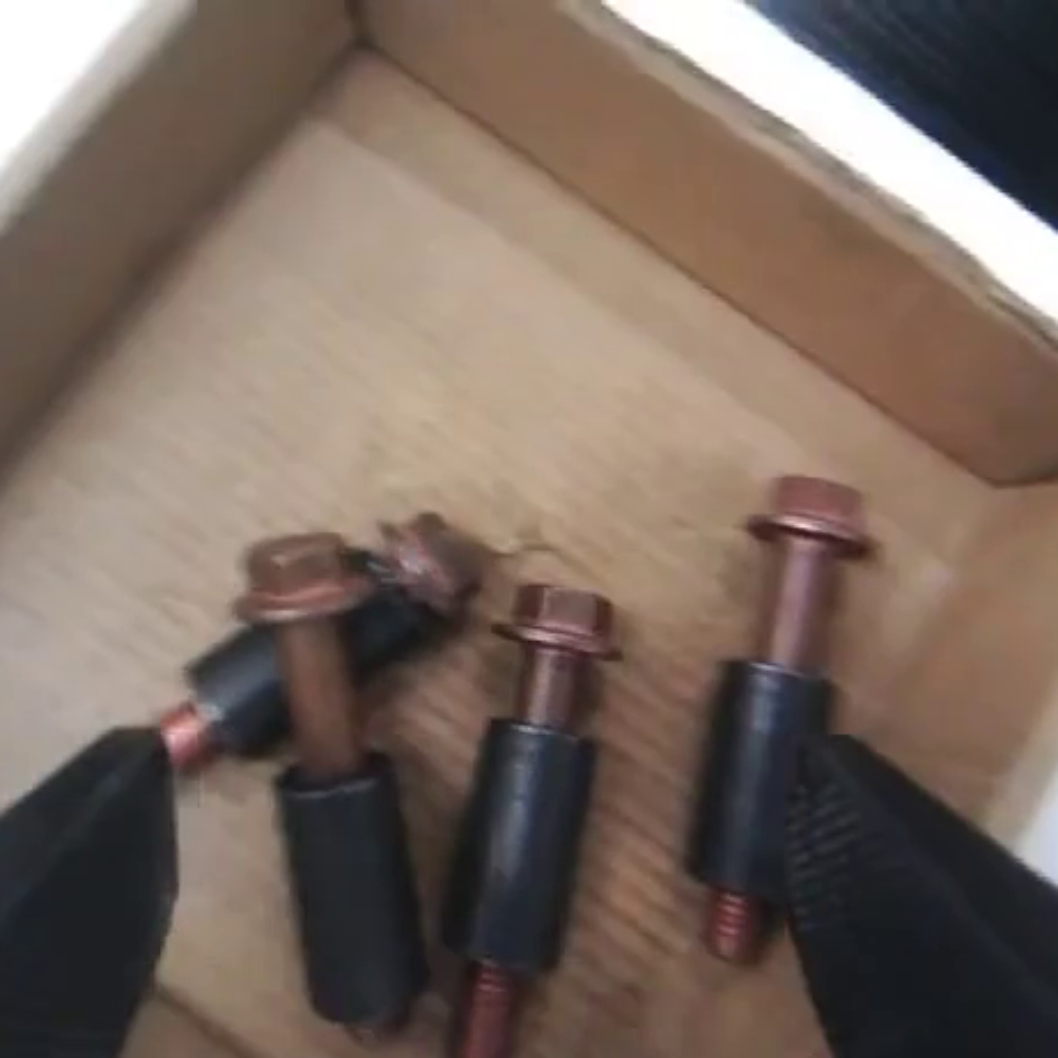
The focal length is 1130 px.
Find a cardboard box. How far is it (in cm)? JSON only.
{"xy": [462, 258], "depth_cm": 19.9}
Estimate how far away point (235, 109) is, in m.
0.181
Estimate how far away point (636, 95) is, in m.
0.168
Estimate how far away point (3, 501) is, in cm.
18.4
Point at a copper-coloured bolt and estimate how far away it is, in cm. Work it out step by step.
Location: (304, 579)
Edges: (300, 762), (310, 533)
Size in the image = √((310 - 300)² + (762 - 533)²) = 229 px
Actual size ≈ 3.3 cm
Depth = focal length · actual size / size in the image = 1130 · 3.3 / 229 = 16.3 cm
